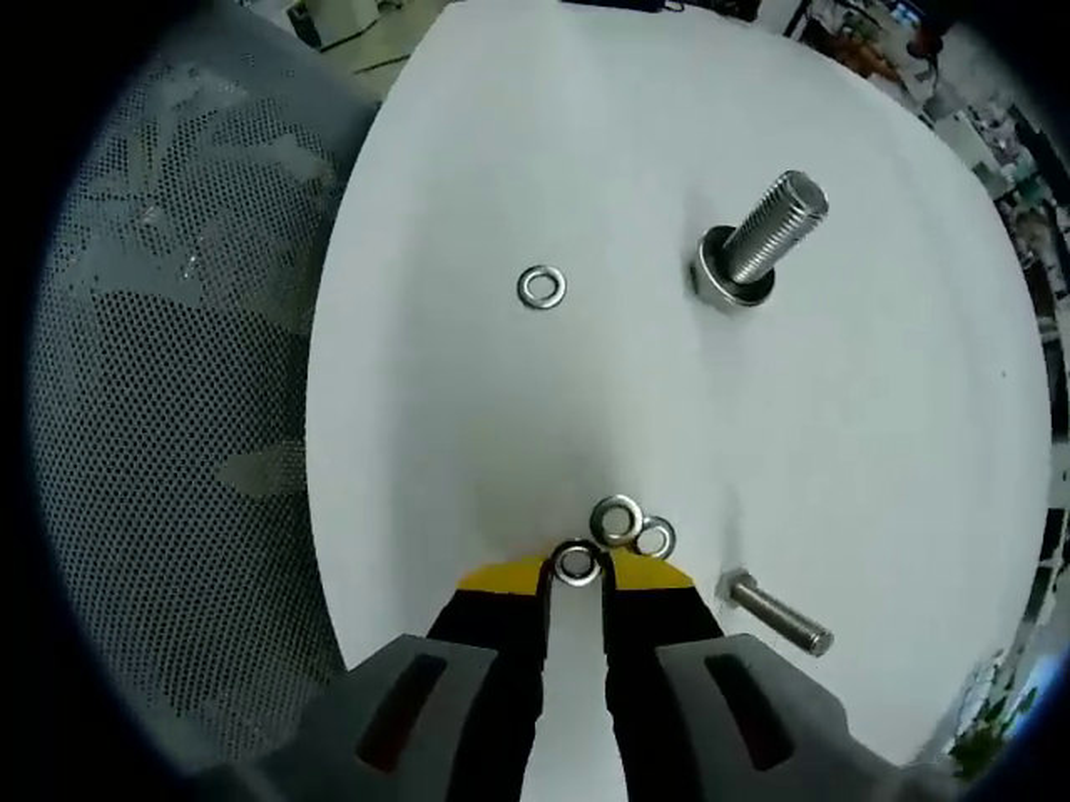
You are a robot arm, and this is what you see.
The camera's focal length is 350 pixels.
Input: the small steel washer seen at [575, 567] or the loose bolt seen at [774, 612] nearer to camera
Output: The loose bolt
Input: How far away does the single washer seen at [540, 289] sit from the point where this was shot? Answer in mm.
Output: 140 mm
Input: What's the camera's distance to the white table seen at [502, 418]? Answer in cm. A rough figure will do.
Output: 13 cm
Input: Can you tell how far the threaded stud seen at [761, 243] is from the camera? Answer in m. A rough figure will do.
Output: 0.10 m
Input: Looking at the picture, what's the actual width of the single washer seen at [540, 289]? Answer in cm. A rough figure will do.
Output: 2 cm
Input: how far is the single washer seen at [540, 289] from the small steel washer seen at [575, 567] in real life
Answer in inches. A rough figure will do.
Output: 4 in
